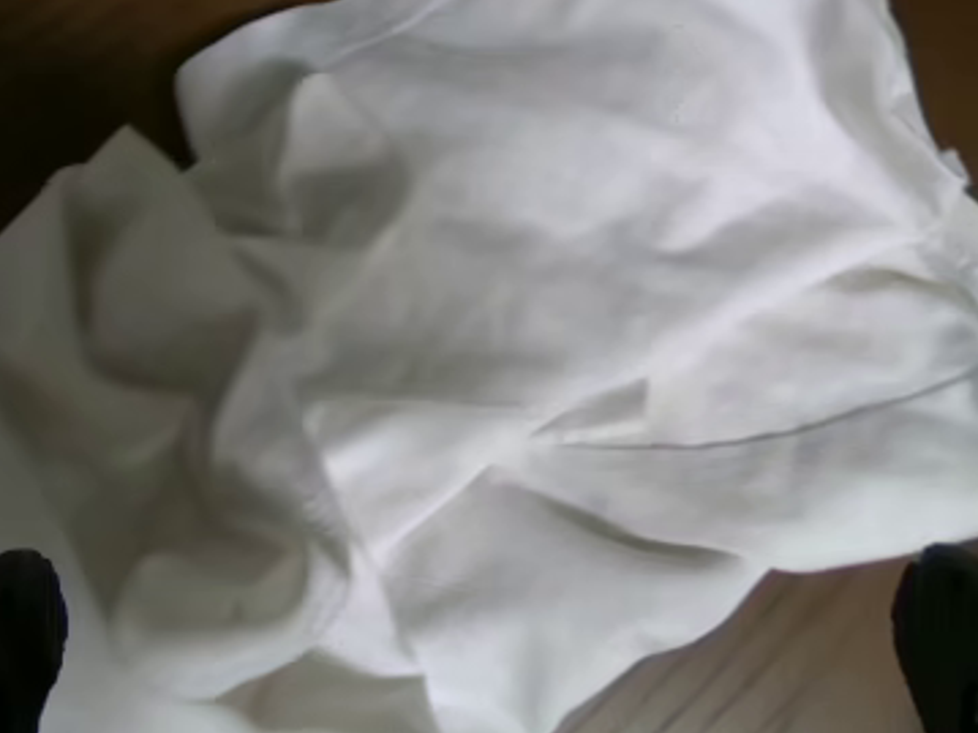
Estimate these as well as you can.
I need to know whether the cloth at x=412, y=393 is less than 8 centimeters from the hand's fingertips. No
